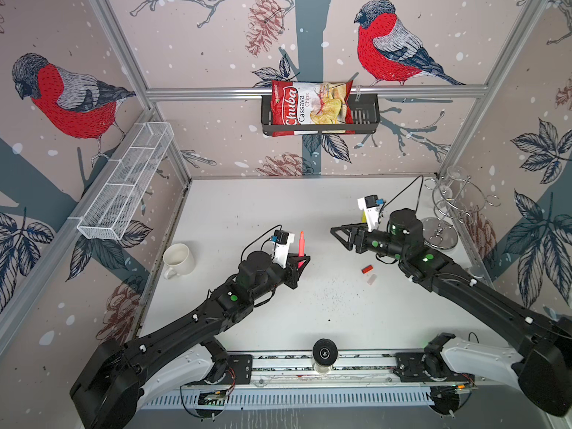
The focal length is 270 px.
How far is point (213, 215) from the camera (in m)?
1.10
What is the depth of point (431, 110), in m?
1.03
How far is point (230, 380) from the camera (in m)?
0.72
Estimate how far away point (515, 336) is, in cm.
43.7
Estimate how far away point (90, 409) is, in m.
0.41
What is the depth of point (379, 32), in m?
0.84
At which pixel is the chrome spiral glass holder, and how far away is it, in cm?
(452, 198), 98.2 cm
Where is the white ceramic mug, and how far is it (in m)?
(179, 260), 0.874 m
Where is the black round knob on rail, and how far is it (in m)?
(325, 351), 0.672 m
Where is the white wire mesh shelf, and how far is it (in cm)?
(110, 212), 71.7 cm
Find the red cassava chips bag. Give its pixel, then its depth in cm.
(293, 102), 89.1 cm
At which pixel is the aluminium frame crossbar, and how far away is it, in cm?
(151, 93), 93.7 cm
